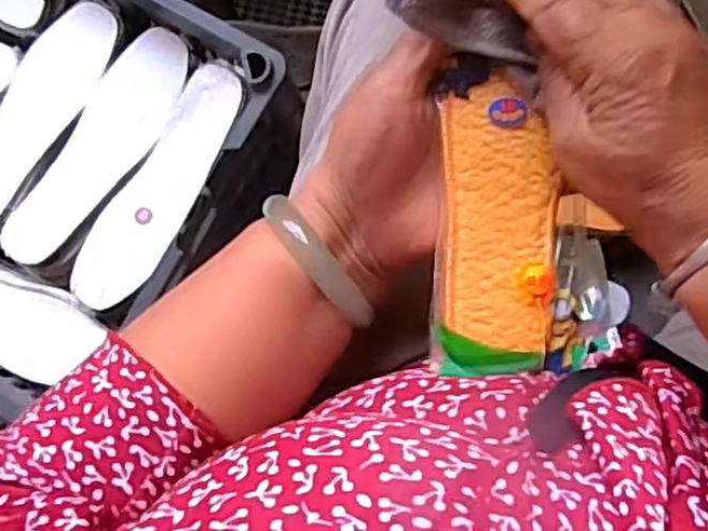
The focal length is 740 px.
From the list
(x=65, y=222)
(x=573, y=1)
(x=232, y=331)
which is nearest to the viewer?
(x=573, y=1)

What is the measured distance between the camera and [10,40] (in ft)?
2.193

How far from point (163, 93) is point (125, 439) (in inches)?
15.72

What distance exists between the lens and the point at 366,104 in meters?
0.307

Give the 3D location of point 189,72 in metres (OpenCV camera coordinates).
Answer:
(-0.141, -0.165, 0.635)

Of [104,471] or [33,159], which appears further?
[33,159]

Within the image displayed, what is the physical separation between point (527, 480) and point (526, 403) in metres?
0.070

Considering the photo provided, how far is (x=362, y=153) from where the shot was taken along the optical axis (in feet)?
1.021

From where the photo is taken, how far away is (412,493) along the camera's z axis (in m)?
0.221

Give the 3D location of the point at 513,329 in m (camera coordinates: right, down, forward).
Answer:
(0.070, 0.028, 0.321)

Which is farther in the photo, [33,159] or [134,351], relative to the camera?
[33,159]

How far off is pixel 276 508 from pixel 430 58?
195 mm

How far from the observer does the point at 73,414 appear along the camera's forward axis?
0.311 meters

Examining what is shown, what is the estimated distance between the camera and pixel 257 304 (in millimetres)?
317

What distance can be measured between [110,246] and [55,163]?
98 mm

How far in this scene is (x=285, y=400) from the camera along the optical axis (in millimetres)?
329

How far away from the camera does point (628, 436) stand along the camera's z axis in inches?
9.94

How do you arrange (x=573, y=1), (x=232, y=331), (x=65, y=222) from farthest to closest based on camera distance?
(x=65, y=222)
(x=232, y=331)
(x=573, y=1)

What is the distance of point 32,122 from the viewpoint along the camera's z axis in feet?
2.130

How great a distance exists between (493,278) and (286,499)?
0.144 meters

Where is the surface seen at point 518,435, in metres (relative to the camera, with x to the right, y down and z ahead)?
(0.065, 0.067, 0.288)

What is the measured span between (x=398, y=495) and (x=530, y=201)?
6.28 inches

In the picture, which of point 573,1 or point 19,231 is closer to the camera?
point 573,1
